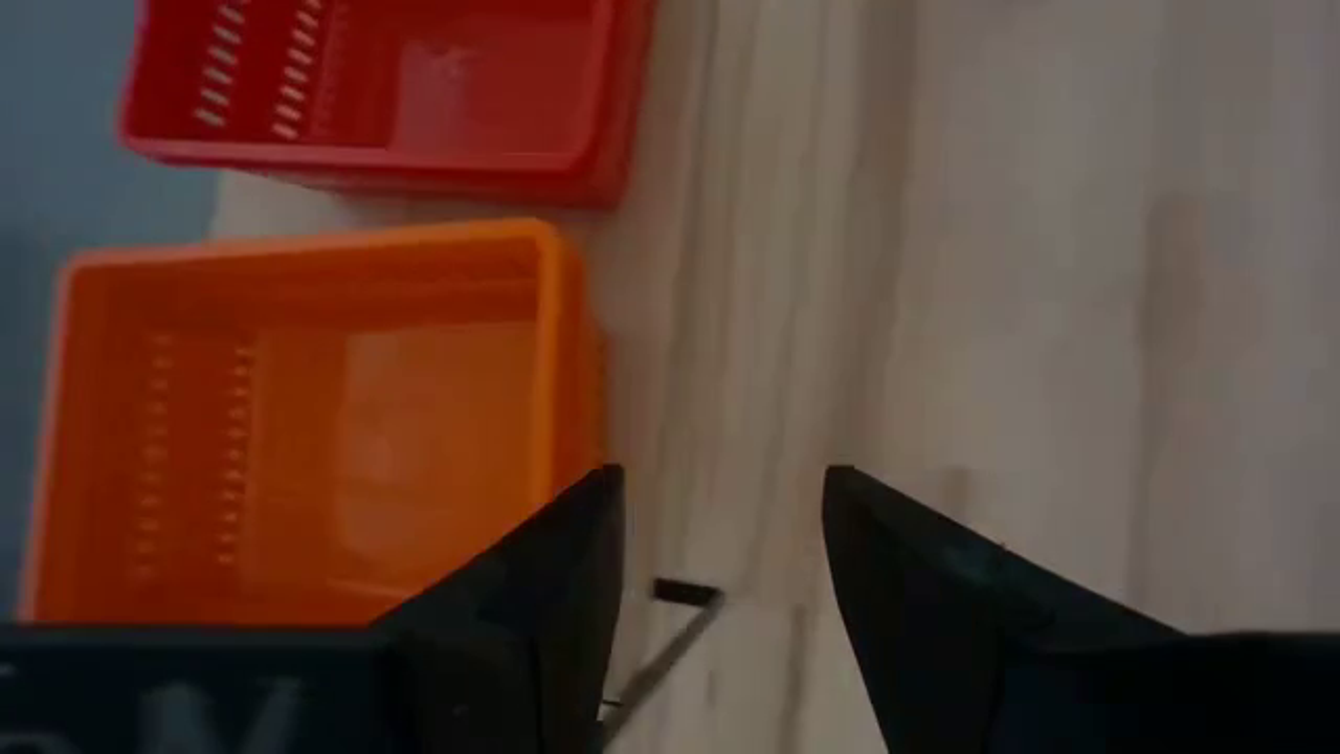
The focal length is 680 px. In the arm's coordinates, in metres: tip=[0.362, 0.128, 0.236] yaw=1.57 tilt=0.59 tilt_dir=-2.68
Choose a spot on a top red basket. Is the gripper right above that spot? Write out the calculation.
Top red basket: at (467, 97)
Going straight down, the gripper lands at: (834, 501)
Error right in the picture ≈ -0.206 m
Error up in the picture ≈ 0.242 m
Picture right, in the arm's axes = (cos(yaw), sin(yaw)) = (cos(1.57), sin(1.57)) = (0.001, 1.000)
Picture up, in the arm's axes = (-sin(yaw), cos(yaw)) = (-1.000, 0.001)
Move = error right × picture right + error up × picture up = -0.206 × (0.001, 1.000) + 0.242 × (-1.000, 0.001) = (-0.242, -0.206) m
New position = tip + move = (0.362, 0.128) + (-0.242, -0.206) = (0.120, -0.078) m
Length of the move = √((-0.242)² + (-0.206)²) = 0.318 m
Lined up (within 0.02 m)? 0.318 ≥ 0.02, so no
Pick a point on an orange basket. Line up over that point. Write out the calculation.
Orange basket: at (323, 411)
Going straight down, the gripper lands at: (834, 501)
Error right in the picture ≈ -0.290 m
Error up in the picture ≈ 0.052 m
Picture right, in the arm's axes = (cos(yaw), sin(yaw)) = (cos(1.57), sin(1.57)) = (0.001, 1.000)
Picture up, in the arm's axes = (-sin(yaw), cos(yaw)) = (-1.000, 0.001)
Move = error right × picture right + error up × picture up = -0.290 × (0.001, 1.000) + 0.052 × (-1.000, 0.001) = (-0.052, -0.290) m
New position = tip + move = (0.362, 0.128) + (-0.052, -0.290) = (0.310, -0.162) m
Length of the move = √((-0.052)² + (-0.290)²) = 0.295 m
Already lined up (within 0.02 m)? 0.295 ≥ 0.02, so no
